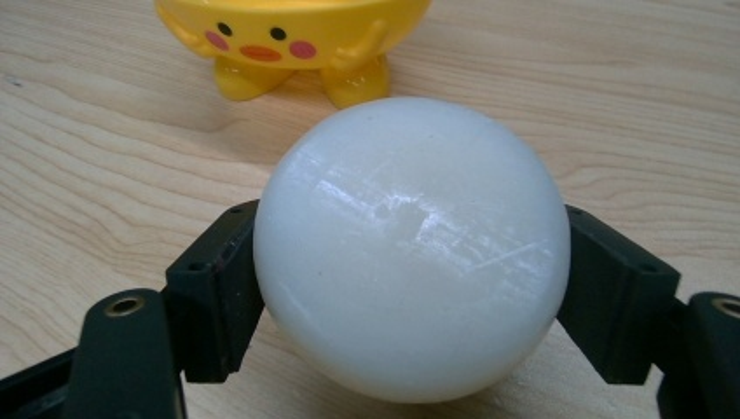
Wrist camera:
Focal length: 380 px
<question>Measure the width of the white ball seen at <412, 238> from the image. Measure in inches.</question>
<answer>2.4 in</answer>
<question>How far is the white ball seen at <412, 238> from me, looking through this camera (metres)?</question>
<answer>0.069 m</answer>
